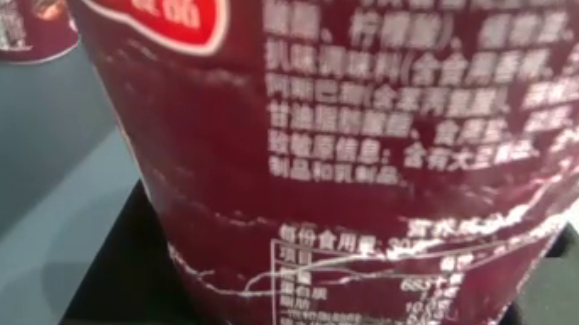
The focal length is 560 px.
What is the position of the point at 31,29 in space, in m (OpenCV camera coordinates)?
(-0.151, -0.078, 0.316)

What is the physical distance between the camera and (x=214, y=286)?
6.4cm

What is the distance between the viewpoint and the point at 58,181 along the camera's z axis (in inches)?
10.95

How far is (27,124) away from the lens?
300 mm

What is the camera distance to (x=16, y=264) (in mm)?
247

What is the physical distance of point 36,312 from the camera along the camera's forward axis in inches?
9.24

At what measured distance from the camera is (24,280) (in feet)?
0.797

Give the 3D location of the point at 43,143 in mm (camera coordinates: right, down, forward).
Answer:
(-131, -11, 292)

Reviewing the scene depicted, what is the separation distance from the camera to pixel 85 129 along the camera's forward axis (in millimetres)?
302

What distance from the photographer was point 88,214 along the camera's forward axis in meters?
0.267

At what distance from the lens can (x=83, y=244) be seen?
0.843 feet

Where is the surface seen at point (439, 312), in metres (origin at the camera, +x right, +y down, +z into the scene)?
(0.016, 0.016, 0.062)
